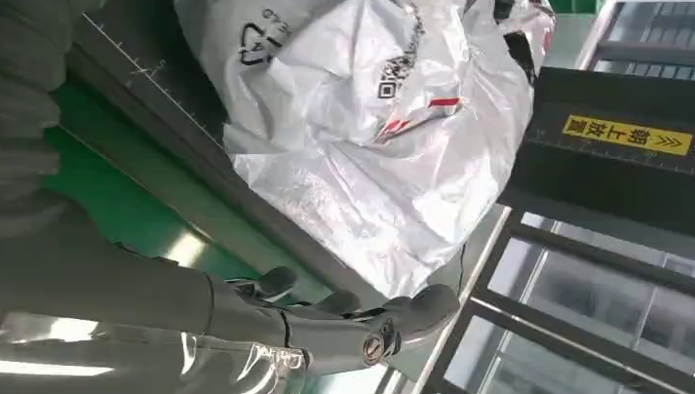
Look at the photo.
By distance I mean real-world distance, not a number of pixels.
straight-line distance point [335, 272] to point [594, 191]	22.1 cm
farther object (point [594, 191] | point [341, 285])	point [341, 285]
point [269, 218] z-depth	29.2 cm
